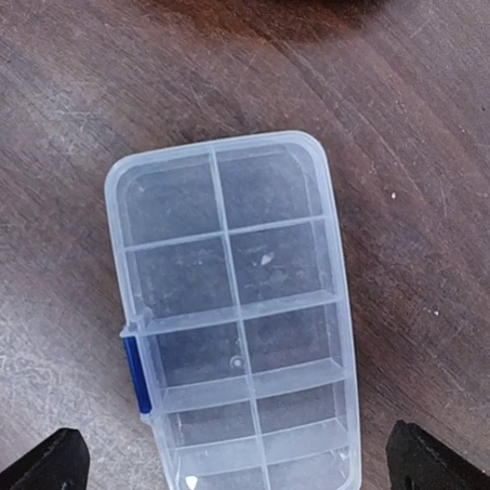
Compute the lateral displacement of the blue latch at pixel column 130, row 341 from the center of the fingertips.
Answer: 0.031 m left
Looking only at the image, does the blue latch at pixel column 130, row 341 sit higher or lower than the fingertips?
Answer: Higher
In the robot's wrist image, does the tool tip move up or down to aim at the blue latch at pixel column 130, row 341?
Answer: Up
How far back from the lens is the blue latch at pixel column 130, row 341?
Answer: Roughly 0.101 m
